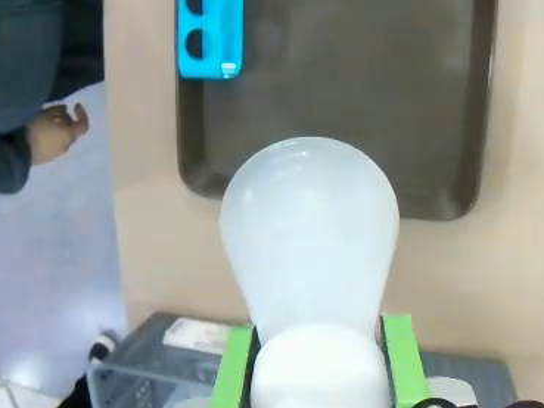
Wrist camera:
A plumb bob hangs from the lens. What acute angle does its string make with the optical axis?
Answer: About 24 degrees
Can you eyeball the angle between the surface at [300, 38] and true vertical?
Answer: About 89 degrees
